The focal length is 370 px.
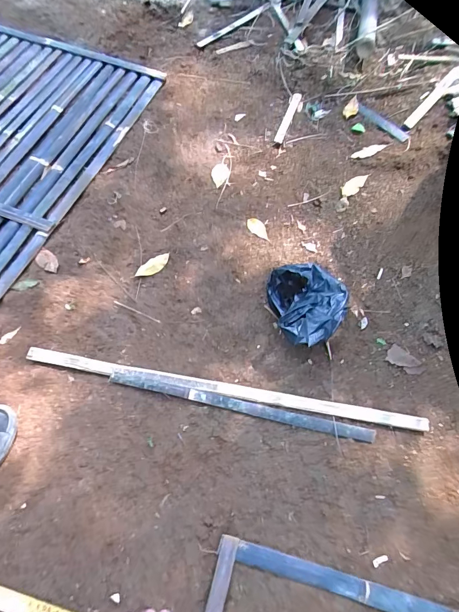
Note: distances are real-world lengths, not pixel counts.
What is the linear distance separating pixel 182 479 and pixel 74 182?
0.864 metres

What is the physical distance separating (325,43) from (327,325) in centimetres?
114.7

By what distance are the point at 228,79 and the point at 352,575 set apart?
4.784 feet

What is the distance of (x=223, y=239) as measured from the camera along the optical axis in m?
1.005

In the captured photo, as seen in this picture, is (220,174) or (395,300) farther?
(220,174)

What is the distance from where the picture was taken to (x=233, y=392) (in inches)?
32.45

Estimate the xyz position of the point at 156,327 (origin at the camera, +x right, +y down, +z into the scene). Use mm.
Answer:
(-177, 52, 898)

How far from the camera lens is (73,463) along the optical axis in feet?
2.549

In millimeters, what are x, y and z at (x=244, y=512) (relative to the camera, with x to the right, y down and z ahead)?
(31, 416, 740)

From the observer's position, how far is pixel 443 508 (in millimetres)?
750

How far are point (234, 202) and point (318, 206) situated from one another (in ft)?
0.790

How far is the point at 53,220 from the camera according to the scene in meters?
1.009

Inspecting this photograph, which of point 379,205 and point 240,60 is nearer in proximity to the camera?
point 379,205

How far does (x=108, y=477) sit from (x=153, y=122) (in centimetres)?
103.9

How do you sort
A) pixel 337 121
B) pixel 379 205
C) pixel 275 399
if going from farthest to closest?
pixel 337 121, pixel 379 205, pixel 275 399

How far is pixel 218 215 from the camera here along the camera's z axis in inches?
41.03

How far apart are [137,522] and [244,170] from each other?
37.69 inches

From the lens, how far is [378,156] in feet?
3.587

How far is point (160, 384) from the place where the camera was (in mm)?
826

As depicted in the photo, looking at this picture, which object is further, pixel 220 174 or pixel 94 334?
pixel 220 174

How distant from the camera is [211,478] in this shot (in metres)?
0.771

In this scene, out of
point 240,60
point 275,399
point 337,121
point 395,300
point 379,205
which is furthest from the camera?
point 240,60

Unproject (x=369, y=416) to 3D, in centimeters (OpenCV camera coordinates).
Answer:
(30.4, 24.0, 80.0)
